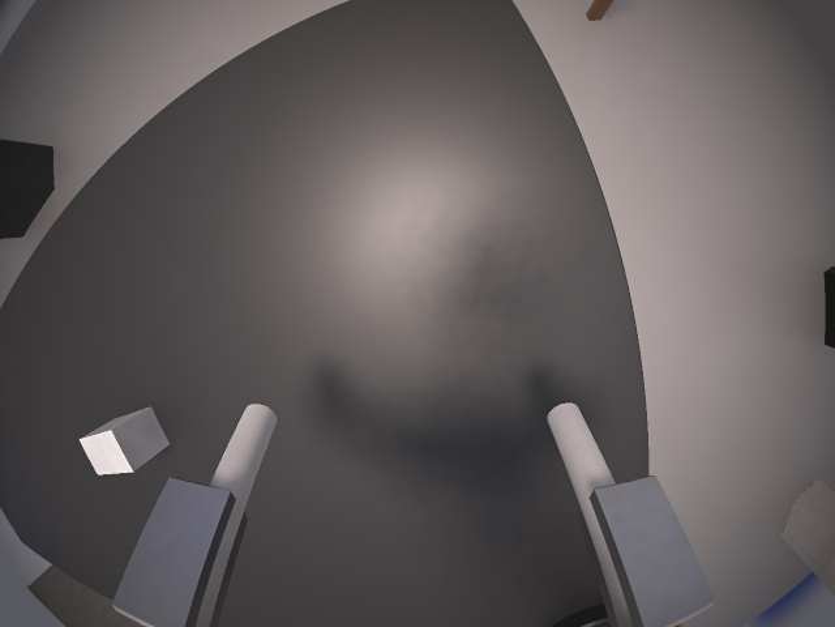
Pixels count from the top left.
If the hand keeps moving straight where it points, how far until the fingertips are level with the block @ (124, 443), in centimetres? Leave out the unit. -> 2.0
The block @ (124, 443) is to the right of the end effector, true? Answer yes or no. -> No.
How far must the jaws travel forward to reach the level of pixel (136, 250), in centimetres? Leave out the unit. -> 9.4
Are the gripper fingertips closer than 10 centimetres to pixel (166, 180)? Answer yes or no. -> No.
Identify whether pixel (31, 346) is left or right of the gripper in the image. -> left
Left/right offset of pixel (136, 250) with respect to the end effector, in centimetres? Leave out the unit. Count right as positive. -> -18.6
